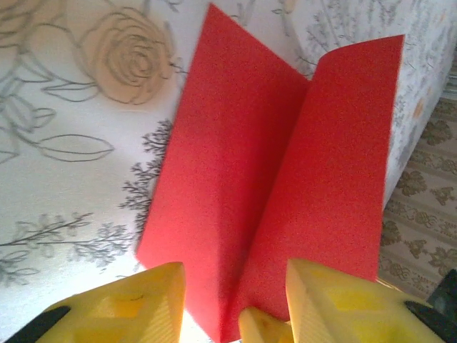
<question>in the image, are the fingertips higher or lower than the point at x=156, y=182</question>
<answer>lower</answer>
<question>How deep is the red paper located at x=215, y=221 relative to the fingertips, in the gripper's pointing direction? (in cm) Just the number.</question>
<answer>4.4</answer>
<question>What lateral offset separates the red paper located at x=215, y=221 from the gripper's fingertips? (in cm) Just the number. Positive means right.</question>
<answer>-1.0</answer>
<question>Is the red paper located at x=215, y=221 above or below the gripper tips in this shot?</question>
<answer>above</answer>
